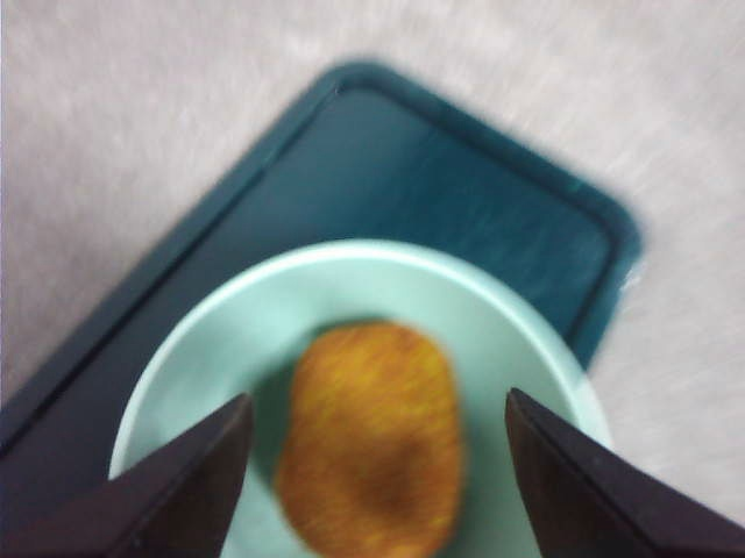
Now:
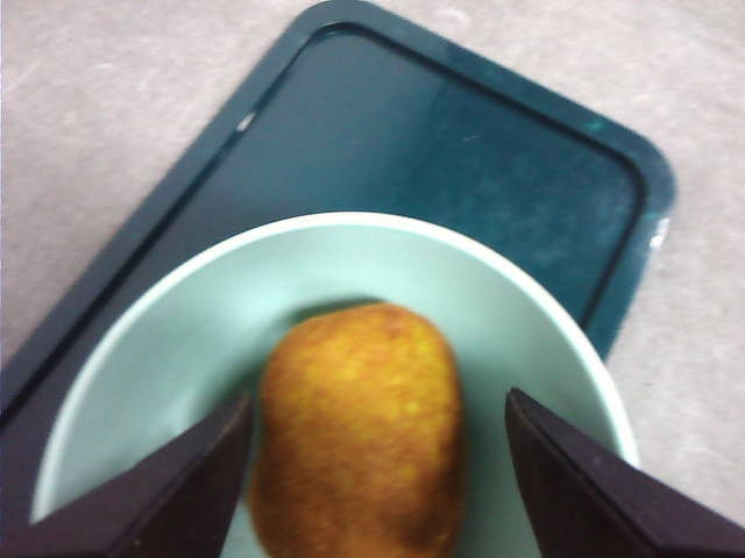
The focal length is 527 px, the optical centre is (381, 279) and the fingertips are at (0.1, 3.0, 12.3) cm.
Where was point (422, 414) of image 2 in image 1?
[429, 415]
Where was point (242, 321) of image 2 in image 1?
[273, 331]
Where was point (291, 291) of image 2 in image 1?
[314, 309]
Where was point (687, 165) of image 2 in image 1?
[651, 227]
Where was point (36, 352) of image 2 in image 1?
[80, 346]
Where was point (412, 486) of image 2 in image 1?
[418, 475]
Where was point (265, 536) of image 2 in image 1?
[293, 510]
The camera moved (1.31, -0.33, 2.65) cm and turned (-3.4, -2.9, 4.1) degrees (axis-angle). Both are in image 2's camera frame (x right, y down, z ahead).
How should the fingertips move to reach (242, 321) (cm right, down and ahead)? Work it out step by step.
In image 1: (273, 331)
Lens distortion: small
Corrected for the turn = (273, 331) rotated by (3.4, 2.9, -4.1) degrees = (304, 306)
Shift in x = 304 − 242 = 62 px
Pixels from centre = 304 − 381 = -77 px
Depth = (focal length × move right − pixels from centre × move ahead) ÷ shift = (527 × 1.31 − (-77) × 2.65) ÷ 62 = (690.37 − (-204.05)) ÷ 62 = 894.42 ÷ 62 = 14.4 cm
Right of the camera = (x − centre x) × depth ÷ focal length = (242 − 381) × 14.4 ÷ 527 = -3.8 cm
Down from the camera = (y − centre y) × depth ÷ focal length = (321 − 279) × 14.4 ÷ 527 = 1.1 cm
From the fingertips = (right, down, depth) − fingertips = (-3.8, 1.1, 14.4) − (0.1, 3.0, 12.3) = (-3.9, -1.9, 2.1) cm
Would closing now pinch that exact spot? no
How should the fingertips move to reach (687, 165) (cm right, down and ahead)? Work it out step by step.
In image 1: (651, 227)
Lens distortion: small
Corrected for the turn = (651, 227) rotated by (3.4, 2.9, -4.1) degrees = (682, 172)
Shift in y = 172 − 165 = 7 px, too small to triangulate
Depth ≈ 20.7 cm
Right of the camera = (x − centre x) × depth ÷ focal length = (687 − 381) × 20.7 ÷ 527 = 12.0 cm
Down from the camera = (y − centre y) × depth ÷ focal length = (165 − 279) × 20.7 ÷ 527 = -4.5 cm
From the fingertips = (right, down, depth) − fingertips = (12.0, -4.5, 20.7) − (0.1, 3.0, 12.3) = (11.9, -7.5, 8.4) cm
Would closing now pinch that exact spot? no
